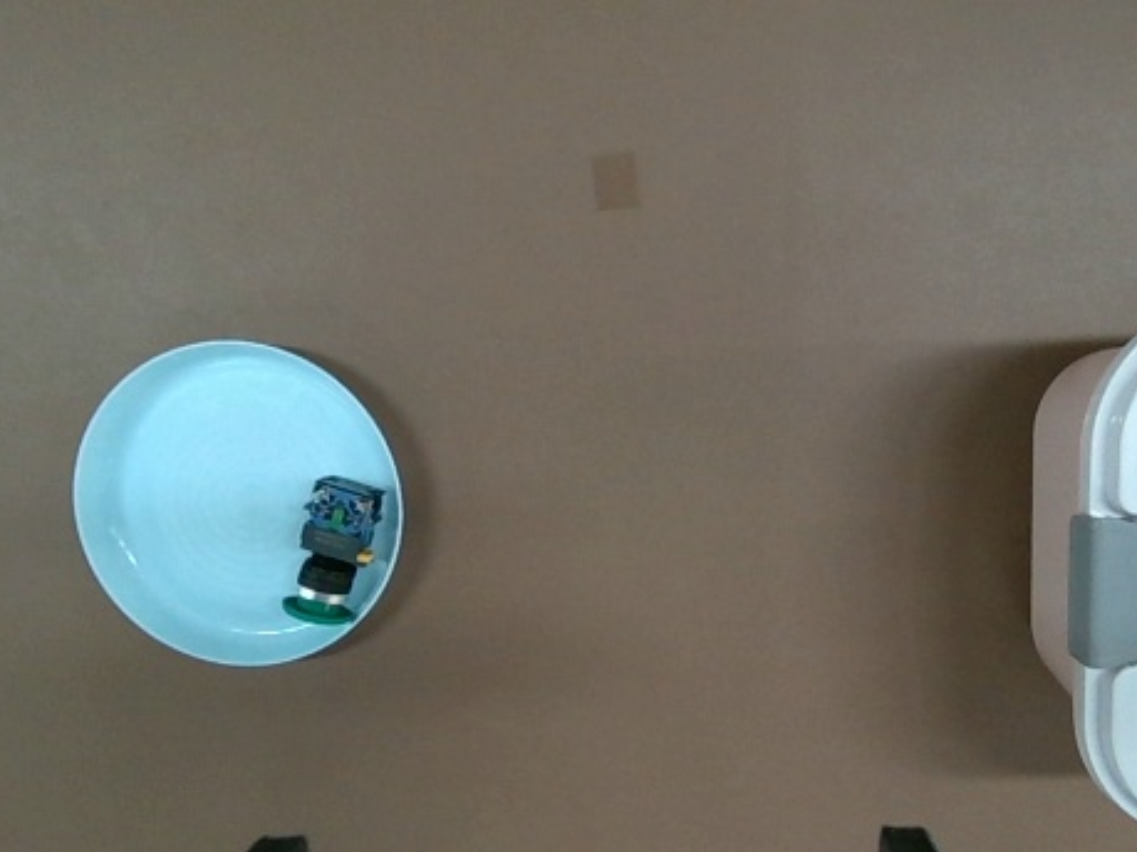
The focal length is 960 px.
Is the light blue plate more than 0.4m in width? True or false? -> false
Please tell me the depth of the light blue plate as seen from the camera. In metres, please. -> 0.549m
